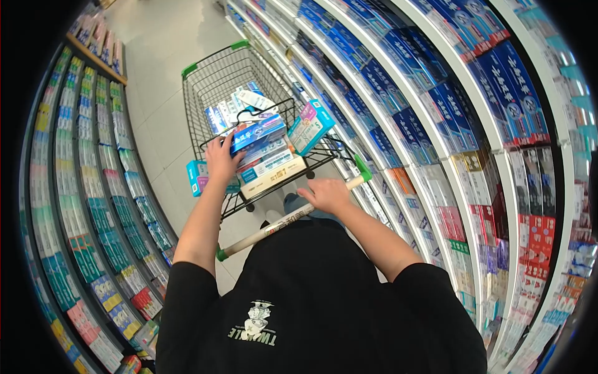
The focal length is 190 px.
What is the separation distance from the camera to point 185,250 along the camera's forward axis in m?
0.300

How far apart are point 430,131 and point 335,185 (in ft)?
1.229

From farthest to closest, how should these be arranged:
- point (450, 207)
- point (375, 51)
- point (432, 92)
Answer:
point (450, 207) → point (375, 51) → point (432, 92)

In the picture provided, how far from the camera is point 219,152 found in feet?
1.601

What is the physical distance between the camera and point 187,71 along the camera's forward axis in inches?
24.58

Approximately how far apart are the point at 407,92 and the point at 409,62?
0.357 feet

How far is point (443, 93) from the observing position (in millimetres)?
399

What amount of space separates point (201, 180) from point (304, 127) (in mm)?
393

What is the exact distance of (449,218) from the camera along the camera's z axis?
2.297 feet

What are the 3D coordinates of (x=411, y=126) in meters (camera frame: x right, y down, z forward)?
(0.371, -0.255, 0.624)

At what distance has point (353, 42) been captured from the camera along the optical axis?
565 mm

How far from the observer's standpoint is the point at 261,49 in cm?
120.2

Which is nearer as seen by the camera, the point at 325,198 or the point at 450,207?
the point at 325,198

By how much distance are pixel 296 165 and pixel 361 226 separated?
1.049 feet

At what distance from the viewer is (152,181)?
1.317 metres

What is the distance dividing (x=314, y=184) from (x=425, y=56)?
58.7 centimetres

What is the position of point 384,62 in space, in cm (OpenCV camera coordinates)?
(23.7, -43.7, 49.4)

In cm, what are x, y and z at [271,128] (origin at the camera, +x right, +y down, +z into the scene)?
(-13.0, -20.3, 56.3)

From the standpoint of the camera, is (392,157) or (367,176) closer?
(367,176)

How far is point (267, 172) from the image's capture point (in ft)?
2.030

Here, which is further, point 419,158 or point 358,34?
point 419,158

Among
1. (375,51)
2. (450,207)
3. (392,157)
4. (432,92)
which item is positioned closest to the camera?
(432,92)

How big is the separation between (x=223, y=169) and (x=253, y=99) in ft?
2.050
